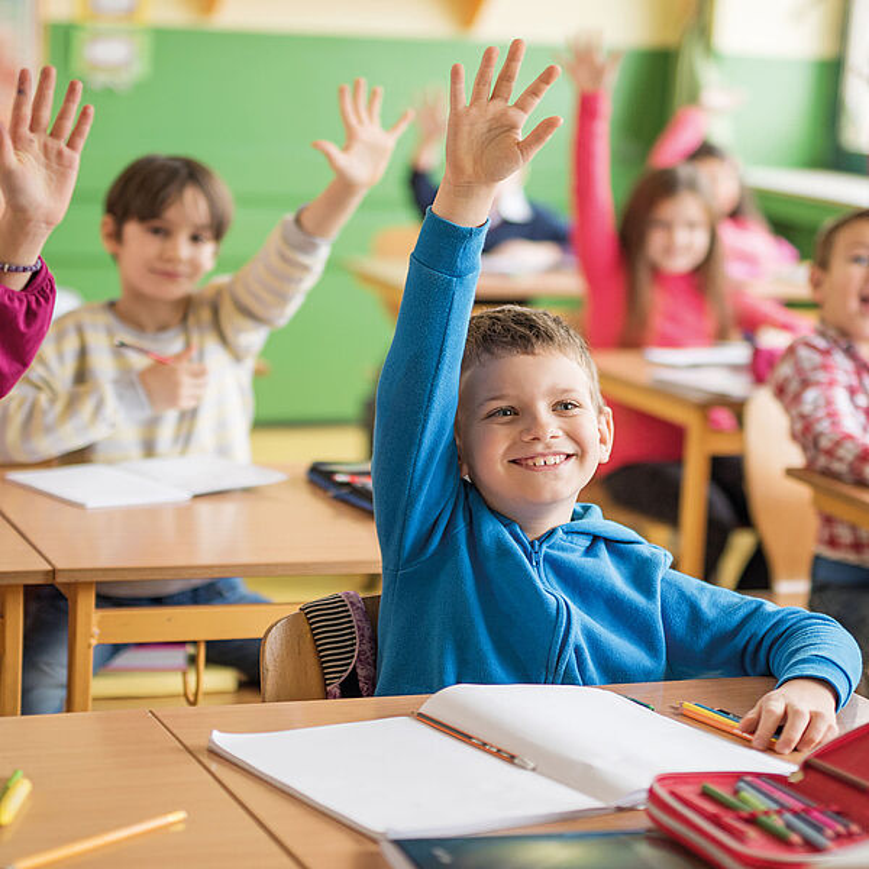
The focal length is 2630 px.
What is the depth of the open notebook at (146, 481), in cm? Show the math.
Endpoints: (35, 490), (280, 472)
Real size ≈ 27.1 cm
Size in the image = sqrt((280 - 35)^2 + (490 - 472)^2) = 246 px
Depth = focal length * real size / size in the image = 2630 * 27.1 / 246 = 289.7 cm
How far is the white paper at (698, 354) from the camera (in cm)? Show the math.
Endpoints: (643, 354), (752, 353)
Real size ≈ 15.6 cm
Size in the image = sqrt((752 - 643)^2 + (354 - 353)^2) = 109 px
Depth = focal length * real size / size in the image = 2630 * 15.6 / 109 = 376.4 cm
